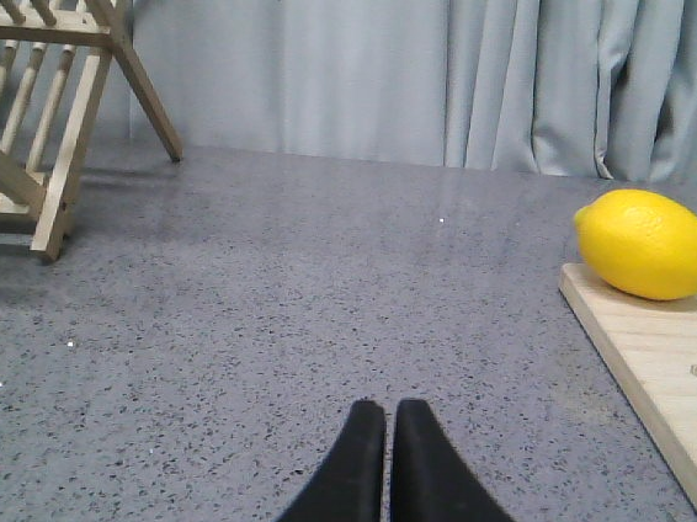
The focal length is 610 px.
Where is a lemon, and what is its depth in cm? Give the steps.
Location: (647, 244)
Edge pixels: (630, 293), (666, 197)
Size in pixels = sqrt((666 - 630)^2 + (293 - 197)^2) = 103 px
Real size: about 6.3 cm
Depth = focal length * real size / size in pixels = 610 * 6.3 / 103 = 37.3 cm
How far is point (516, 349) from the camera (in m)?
0.357
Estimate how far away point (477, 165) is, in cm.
74.4
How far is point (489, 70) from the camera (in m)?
0.692
